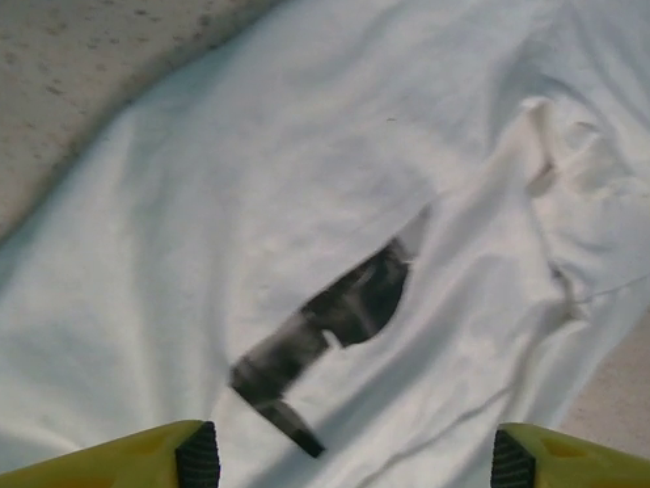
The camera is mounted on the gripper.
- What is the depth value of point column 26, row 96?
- Point column 26, row 96 sits about 164 mm away.
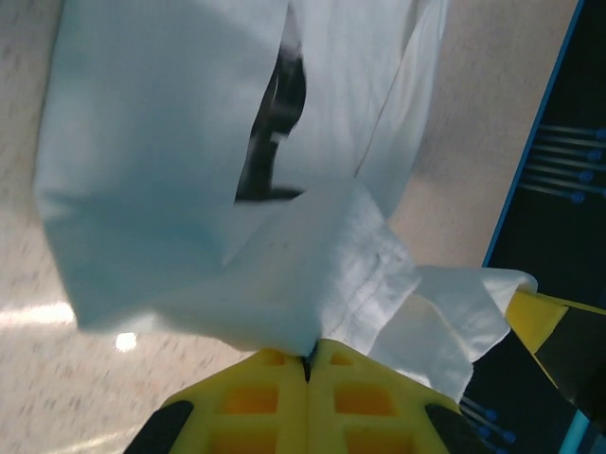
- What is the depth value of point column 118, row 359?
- Point column 118, row 359 sits about 207 mm away.
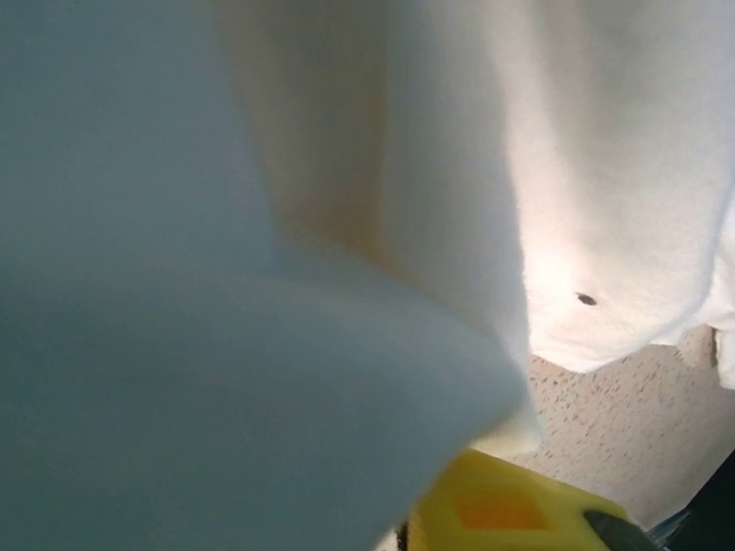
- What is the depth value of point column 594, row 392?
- Point column 594, row 392 sits about 200 mm away.
